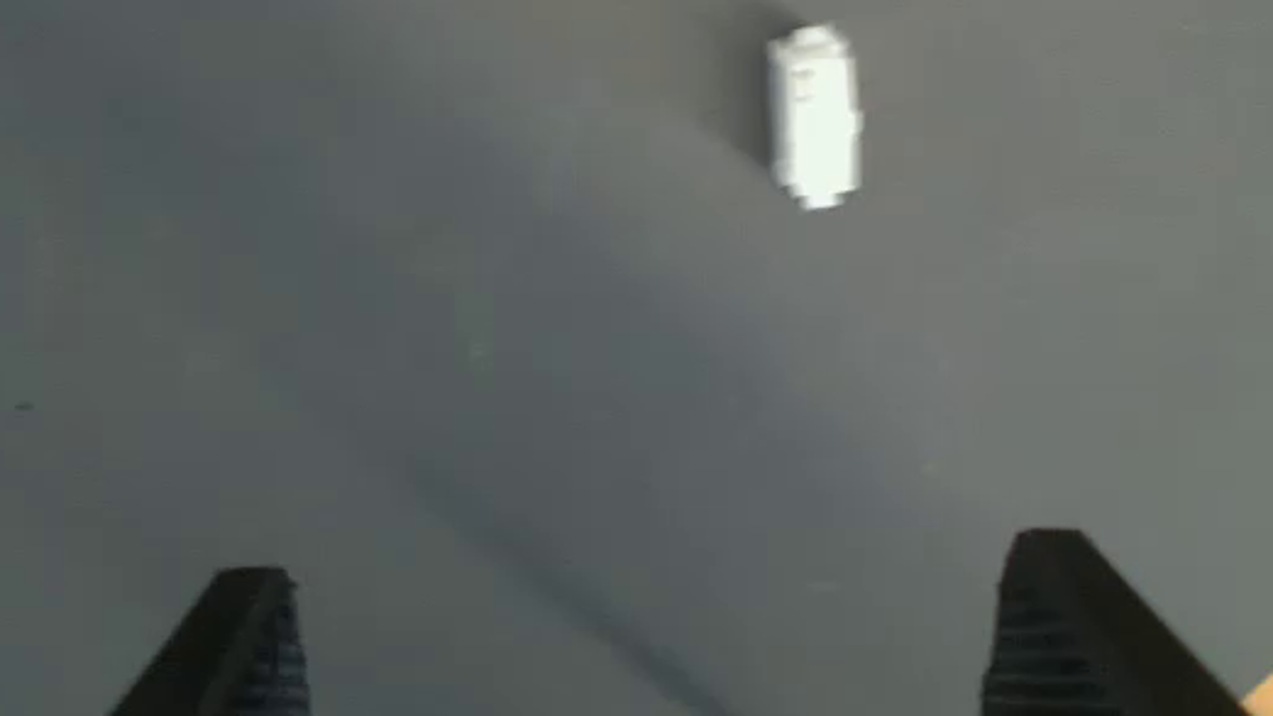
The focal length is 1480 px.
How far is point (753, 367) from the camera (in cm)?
28.9
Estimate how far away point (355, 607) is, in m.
0.30
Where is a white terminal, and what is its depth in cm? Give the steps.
Pixel: (812, 89)
Endpoints: (812, 25), (820, 208)
Apparent size = √((820 - 812)² + (208 - 25)²) = 183 px
Actual size ≈ 3.3 cm
Distance from the camera = focal length × actual size / apparent size = 1480 × 3.3 / 183 = 26.7 cm
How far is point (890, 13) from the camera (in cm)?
27.0
